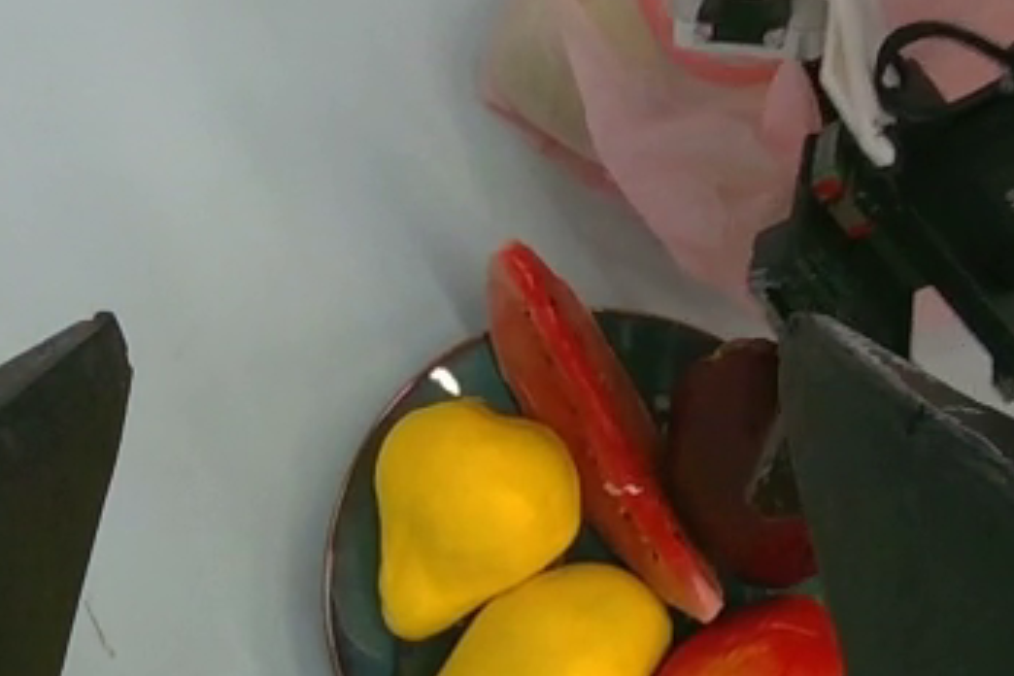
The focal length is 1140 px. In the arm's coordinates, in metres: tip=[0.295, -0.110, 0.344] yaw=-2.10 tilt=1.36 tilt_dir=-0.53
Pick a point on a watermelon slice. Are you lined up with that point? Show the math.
Watermelon slice: at (595, 415)
Spot straight below the gripper: (467, 615)
Error right in the image ≈ 0.047 m
Error up in the image ≈ 0.066 m
Image right, in the arm's axes = (cos(yaw), sin(yaw)) = (cos(-2.10), sin(-2.10)) = (-0.505, -0.863)
Image up, in the arm's axes = (-sin(yaw), cos(yaw)) = (0.863, -0.505)
Move = error right × image right + error up × image up = 0.047 × (-0.505, -0.863) + 0.066 × (0.863, -0.505) = (0.033, -0.074) m
Target = tip + move = (0.295, -0.110) + (0.033, -0.074) = (0.328, -0.184) m
Distance to move = √(0.033² + (-0.074)²) = 0.081 m
Lined up (within 0.02 m)? 0.081 ≥ 0.02, so no
